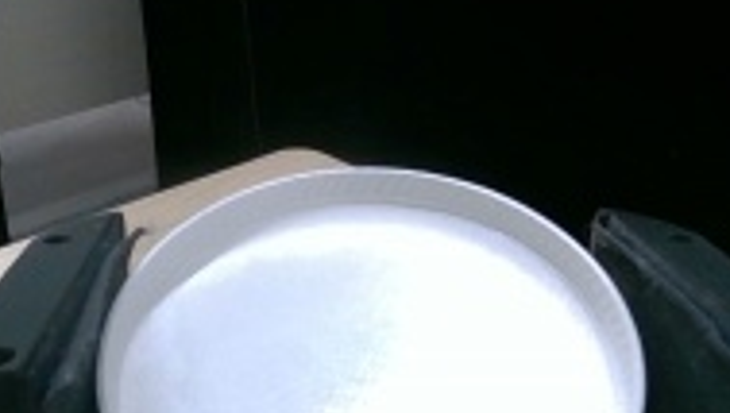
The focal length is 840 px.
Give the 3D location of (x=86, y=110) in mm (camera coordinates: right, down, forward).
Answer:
(-578, -200, 1693)

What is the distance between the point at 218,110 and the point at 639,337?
1513 millimetres

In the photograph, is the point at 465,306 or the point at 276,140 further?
the point at 276,140

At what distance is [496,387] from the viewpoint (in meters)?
0.084

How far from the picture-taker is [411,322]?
3.55 inches

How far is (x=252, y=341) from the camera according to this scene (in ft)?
0.287

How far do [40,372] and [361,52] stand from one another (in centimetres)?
137.0

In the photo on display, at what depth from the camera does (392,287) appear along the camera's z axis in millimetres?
94

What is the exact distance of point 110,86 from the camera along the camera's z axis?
1.714 m

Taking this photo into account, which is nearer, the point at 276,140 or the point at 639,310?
the point at 639,310

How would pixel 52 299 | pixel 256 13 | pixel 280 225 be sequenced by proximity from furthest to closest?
pixel 256 13 > pixel 280 225 > pixel 52 299

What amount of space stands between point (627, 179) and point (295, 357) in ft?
3.661

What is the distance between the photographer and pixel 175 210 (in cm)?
53.4

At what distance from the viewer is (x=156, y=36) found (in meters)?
1.418

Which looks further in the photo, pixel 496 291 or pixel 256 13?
pixel 256 13

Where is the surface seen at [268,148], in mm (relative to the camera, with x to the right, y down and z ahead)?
(-189, -111, 1609)

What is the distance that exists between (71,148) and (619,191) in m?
1.088

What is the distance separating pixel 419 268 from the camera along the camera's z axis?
3.76 inches

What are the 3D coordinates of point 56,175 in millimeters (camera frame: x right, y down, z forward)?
(-602, -60, 1580)

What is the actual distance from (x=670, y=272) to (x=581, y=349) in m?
0.013

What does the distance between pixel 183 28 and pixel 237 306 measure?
1.422 meters

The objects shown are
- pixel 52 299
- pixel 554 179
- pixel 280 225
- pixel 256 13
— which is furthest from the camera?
pixel 256 13

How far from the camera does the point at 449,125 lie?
1.319m
